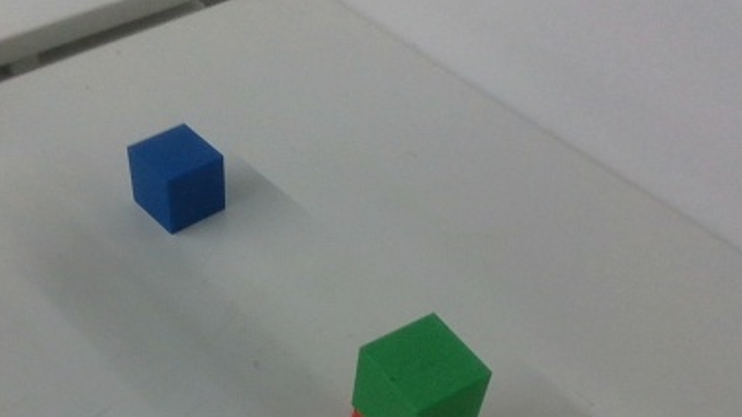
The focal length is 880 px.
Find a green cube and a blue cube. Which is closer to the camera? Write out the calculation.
Green cube: at (419, 384), depth ~ 44.0 cm
Blue cube: at (177, 161), depth ~ 62.0 cm
Depths: 44.0 < 62.0
Answer: green cube
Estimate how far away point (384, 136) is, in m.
0.755
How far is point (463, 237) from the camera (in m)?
0.675
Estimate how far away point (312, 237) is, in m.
0.661
